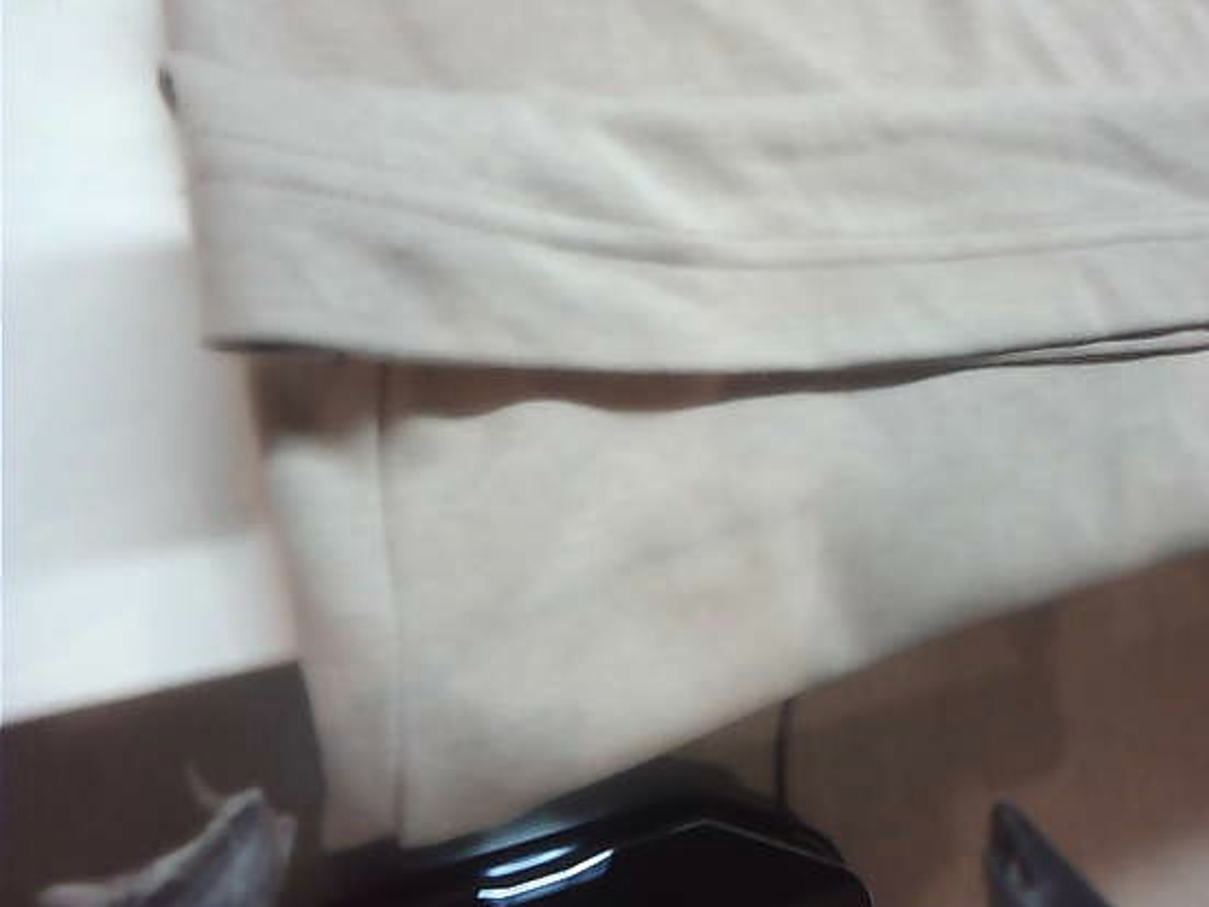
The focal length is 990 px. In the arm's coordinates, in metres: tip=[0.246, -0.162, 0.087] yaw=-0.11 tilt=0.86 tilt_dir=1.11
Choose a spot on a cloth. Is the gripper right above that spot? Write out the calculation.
Cloth: at (741, 299)
Where the gripper would land: (512, 798)
Gap right in the image ~ 0.035 m
Gap up in the image ~ 0.084 m
Image right, in the arm's axes = (cos(yaw), sin(yaw)) = (cos(-0.11), sin(-0.11)) = (0.994, -0.110)
Image up, in the arm's axes = (-sin(yaw), cos(yaw)) = (0.110, 0.994)
Move = gap right * image right + gap up * image up = 0.035 * (0.994, -0.110) + 0.084 * (0.110, 0.994) = (0.044, 0.080) m
Target = tip + move = (0.246, -0.162) + (0.044, 0.080) = (0.290, -0.082) m
Length of the move = sqrt(0.044**2 + 0.080**2) = 0.091 m
Lined up (within 0.02 m)? 0.091 >= 0.02, so no
